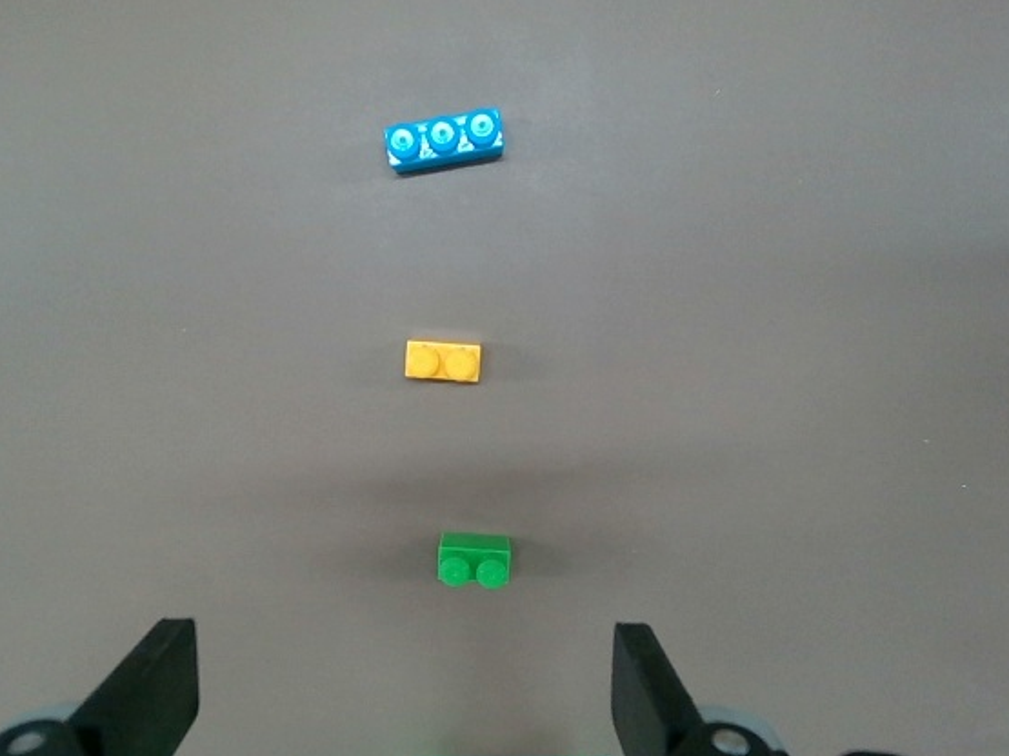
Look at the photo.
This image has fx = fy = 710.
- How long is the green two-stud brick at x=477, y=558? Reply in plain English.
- The longest side of the green two-stud brick at x=477, y=558 is approximately 6.2 centimetres.
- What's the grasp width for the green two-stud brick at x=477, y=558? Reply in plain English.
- To fit around the green two-stud brick at x=477, y=558, the fingers should spread 4.1 centimetres.
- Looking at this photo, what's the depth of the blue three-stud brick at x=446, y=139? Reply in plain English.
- The camera sees the blue three-stud brick at x=446, y=139 at a depth of 56.5 centimetres.
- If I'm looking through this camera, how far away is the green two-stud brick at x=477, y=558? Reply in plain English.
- The depth of the green two-stud brick at x=477, y=558 is 61.8 centimetres.
